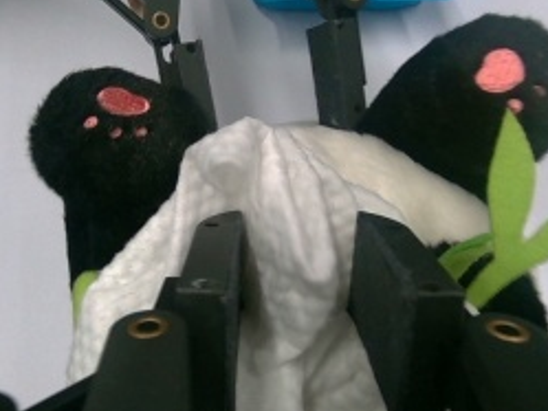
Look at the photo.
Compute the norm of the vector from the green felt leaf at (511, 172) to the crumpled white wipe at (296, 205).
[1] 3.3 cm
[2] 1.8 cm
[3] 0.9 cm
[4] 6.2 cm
[4] 6.2 cm
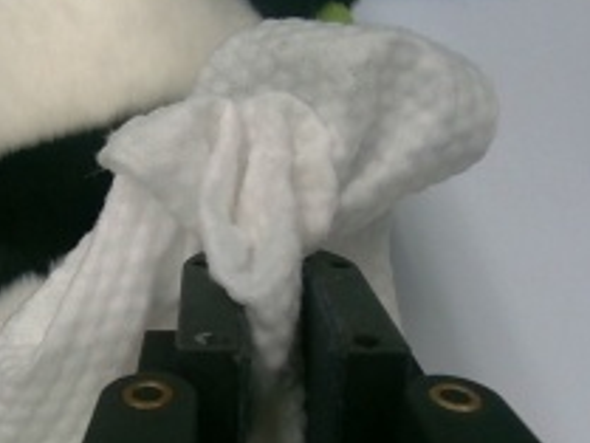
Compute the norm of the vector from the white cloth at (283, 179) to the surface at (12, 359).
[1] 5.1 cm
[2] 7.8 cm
[1] 5.1 cm
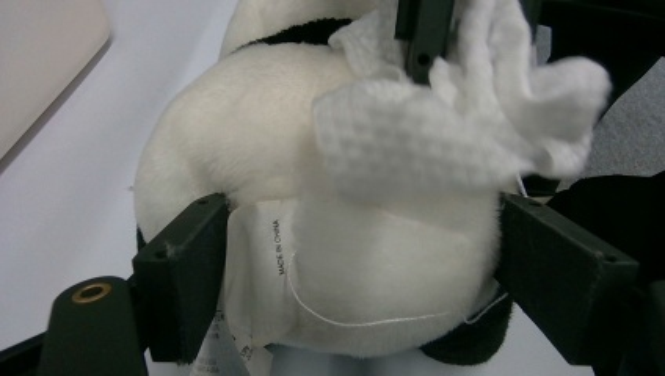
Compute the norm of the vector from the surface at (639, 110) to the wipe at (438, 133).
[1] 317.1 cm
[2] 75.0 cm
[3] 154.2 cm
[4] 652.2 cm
[3] 154.2 cm
